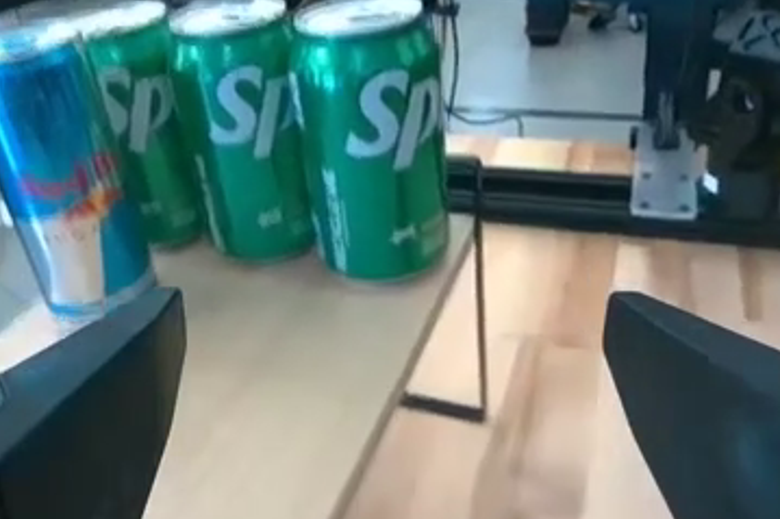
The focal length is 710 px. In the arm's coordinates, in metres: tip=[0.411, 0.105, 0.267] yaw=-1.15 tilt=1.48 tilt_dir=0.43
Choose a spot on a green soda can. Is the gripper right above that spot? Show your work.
Green soda can: pixel (366, 59)
Spot straight below the gripper: below the picture
Error right in the picture: about 0.002 m
Error up in the picture: about 0.184 m
Picture right, in the arm's axes = (cos(yaw), sin(yaw)) = (cos(-1.15), sin(-1.15)) = (0.408, -0.913)
Picture up, in the arm's axes = (-sin(yaw), cos(yaw)) = (0.913, 0.408)
Move = error right * picture right + error up * picture up = 0.002 * (0.408, -0.913) + 0.184 * (0.913, 0.408) = (0.169, 0.073) m
Target = tip + move = (0.411, 0.105) + (0.169, 0.073) = (0.580, 0.178) m
Distance to move = sqrt(0.169^2 + 0.073^2) = 0.184 m
Lined up (within 0.02 m)? 0.184 >= 0.02, so no
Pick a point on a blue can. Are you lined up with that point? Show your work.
Blue can: pixel (29, 83)
Spot straight below the gripper: below the picture
Error right in the picture: about -0.125 m
Error up in the picture: about 0.168 m
Picture right, in the arm's axes = (cos(yaw), sin(yaw)) = (cos(-1.15), sin(-1.15)) = (0.408, -0.913)
Picture up, in the arm's axes = (-sin(yaw), cos(yaw)) = (0.913, 0.408)
Move = error right * picture right + error up * picture up = -0.125 * (0.408, -0.913) + 0.168 * (0.913, 0.408) = (0.102, 0.183) m
Target = tip + move = (0.411, 0.105) + (0.102, 0.183) = (0.513, 0.288) m
Distance to move = sqrt(0.102^2 + 0.183^2) = 0.210 m
Lined up (within 0.02 m)? 0.210 >= 0.02, so no
